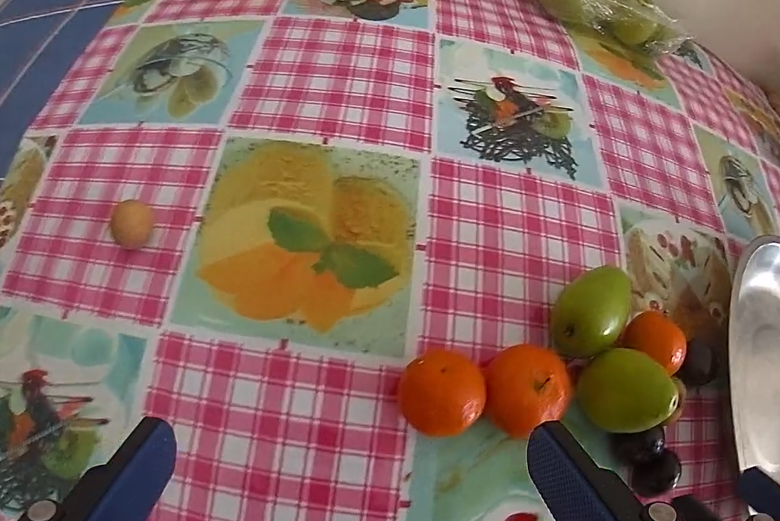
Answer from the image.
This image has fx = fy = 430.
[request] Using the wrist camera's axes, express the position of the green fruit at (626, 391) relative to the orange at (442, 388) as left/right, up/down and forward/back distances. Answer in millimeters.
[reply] 85 millimeters to the right; 5 millimeters down; 8 millimeters back
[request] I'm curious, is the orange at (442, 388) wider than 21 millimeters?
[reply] yes
